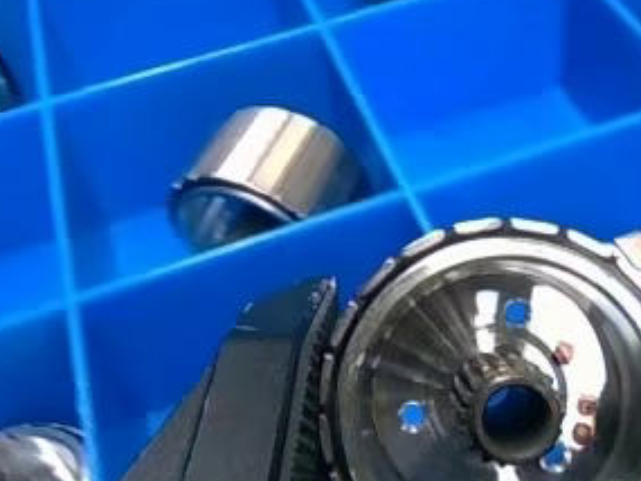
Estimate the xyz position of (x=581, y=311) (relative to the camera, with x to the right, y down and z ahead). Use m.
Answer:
(0.025, 0.007, 0.084)

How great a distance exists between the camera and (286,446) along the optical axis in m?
0.07

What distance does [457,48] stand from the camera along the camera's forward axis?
188 mm

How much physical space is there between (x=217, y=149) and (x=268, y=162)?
0.037ft

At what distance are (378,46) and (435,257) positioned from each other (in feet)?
0.34

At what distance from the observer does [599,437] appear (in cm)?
8.2

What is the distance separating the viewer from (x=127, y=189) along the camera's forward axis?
0.605 feet

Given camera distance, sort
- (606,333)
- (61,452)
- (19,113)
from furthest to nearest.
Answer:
1. (19,113)
2. (61,452)
3. (606,333)

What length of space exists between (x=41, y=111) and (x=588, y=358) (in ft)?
0.39

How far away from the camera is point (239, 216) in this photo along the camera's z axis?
161mm

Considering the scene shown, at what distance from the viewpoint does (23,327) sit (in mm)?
140

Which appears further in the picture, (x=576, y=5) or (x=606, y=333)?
(x=576, y=5)

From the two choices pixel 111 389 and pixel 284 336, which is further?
pixel 111 389

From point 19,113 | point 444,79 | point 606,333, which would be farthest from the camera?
point 444,79

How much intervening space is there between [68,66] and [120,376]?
83 millimetres

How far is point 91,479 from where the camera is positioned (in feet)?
0.41

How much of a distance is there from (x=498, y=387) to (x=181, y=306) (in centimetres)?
7.7

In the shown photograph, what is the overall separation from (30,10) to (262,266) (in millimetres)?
83

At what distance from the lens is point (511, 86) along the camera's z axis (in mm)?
200

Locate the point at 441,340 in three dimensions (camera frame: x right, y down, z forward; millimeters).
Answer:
(12, 10, 86)

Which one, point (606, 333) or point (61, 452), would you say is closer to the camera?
point (606, 333)

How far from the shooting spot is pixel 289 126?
163mm

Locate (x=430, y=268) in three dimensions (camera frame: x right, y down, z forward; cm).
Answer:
(1.1, 0.3, 8.7)
